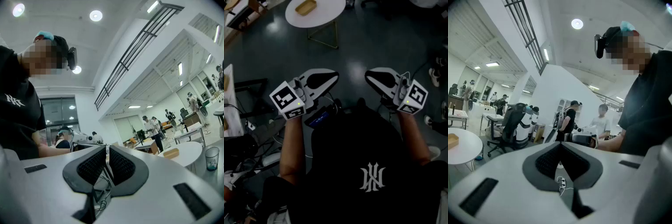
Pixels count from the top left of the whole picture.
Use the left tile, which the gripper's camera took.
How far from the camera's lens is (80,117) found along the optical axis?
370.5 centimetres

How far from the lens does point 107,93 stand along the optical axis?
131.03 inches

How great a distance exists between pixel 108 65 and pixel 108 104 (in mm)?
2175

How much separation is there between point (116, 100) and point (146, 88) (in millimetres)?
1686

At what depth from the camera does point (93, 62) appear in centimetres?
344.0

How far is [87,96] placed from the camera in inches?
179.08

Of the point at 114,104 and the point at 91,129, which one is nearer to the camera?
the point at 114,104

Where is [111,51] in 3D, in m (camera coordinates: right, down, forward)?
(0.021, -3.178, 2.839)

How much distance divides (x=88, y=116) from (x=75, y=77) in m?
2.655

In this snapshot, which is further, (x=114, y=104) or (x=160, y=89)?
(x=160, y=89)

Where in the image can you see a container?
(171, 152)

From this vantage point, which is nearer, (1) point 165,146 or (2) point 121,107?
(1) point 165,146

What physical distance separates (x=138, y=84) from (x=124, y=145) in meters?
3.752

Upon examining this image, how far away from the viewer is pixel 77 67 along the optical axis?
3.063m

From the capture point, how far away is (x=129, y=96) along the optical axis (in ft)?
10.686

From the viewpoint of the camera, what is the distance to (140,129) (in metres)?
5.997

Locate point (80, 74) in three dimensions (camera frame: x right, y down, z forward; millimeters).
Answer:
(-1990, -2379, 3719)

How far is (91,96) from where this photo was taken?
4739 millimetres

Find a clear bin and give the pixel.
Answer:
[211,158]
